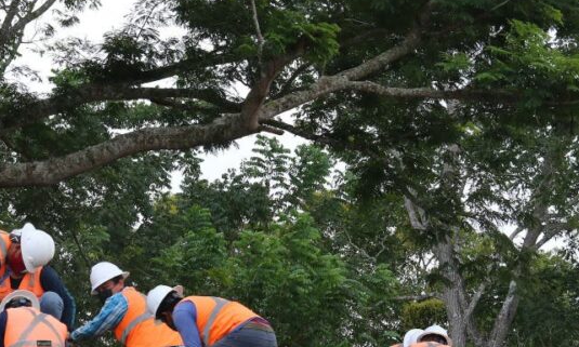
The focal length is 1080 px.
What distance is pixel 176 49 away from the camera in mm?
12993

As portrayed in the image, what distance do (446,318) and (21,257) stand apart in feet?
58.0

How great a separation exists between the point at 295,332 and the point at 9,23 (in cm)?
731

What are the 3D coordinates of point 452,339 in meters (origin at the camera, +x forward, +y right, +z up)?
(21.21, 3.18, -3.25)

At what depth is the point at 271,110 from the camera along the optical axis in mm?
11832

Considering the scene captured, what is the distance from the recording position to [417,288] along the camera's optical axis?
25.1 m

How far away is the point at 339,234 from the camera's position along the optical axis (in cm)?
2508

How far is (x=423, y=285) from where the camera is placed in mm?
24948

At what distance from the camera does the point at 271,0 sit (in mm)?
11522

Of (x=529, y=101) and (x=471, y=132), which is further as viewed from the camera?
(x=471, y=132)

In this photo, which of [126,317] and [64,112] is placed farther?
[64,112]

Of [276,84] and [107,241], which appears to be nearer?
[276,84]

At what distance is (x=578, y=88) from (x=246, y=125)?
3450 mm

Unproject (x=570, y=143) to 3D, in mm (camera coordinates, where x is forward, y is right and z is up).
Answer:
(19635, 4998, 533)

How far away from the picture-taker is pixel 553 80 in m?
11.3

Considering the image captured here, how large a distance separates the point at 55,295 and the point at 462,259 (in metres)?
15.2

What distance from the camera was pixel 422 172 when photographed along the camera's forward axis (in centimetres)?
1349

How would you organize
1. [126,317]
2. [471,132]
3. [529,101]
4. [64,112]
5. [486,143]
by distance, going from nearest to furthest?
[126,317] → [529,101] → [64,112] → [486,143] → [471,132]

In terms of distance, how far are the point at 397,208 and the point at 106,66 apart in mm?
11561

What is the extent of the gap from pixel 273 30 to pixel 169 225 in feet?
49.7

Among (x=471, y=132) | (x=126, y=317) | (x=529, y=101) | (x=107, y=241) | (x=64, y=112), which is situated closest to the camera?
(x=126, y=317)

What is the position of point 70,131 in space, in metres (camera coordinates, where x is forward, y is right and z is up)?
(14.82, -3.04, 0.59)

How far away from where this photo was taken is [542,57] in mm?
11205
